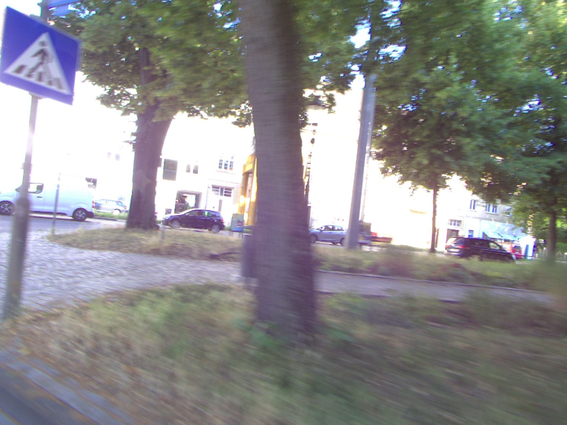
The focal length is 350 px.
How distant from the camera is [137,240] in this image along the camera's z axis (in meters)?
9.01

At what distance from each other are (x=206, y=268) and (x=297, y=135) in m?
4.58

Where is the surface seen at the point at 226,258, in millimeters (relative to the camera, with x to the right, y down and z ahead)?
(-1352, 1055, 8207)

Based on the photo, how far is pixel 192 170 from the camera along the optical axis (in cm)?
3768

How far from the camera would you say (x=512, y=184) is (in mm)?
12621

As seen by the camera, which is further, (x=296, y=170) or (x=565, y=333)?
(x=565, y=333)

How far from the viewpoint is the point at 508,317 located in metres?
4.56

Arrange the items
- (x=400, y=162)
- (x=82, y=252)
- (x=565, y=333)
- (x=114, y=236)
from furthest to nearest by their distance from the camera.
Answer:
(x=400, y=162), (x=114, y=236), (x=82, y=252), (x=565, y=333)

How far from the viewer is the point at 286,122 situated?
9.88 feet

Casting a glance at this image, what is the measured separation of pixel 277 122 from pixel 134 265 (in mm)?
4895

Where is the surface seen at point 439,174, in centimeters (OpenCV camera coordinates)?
(580, -137, 1326)

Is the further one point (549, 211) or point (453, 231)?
point (453, 231)

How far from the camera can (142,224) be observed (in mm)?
10734

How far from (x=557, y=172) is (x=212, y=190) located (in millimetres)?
30525

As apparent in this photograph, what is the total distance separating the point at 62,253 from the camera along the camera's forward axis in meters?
7.16

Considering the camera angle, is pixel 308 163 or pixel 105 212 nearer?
pixel 308 163

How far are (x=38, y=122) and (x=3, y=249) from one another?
1239 inches

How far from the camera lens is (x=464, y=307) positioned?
492 centimetres

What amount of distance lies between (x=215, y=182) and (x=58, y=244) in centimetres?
3045

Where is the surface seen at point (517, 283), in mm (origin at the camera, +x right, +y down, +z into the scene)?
(5770, 1691, 8763)

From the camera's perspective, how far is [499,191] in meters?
13.6

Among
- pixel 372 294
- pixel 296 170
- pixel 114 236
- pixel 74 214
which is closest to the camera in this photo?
pixel 296 170

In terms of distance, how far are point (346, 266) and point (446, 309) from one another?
3905 millimetres
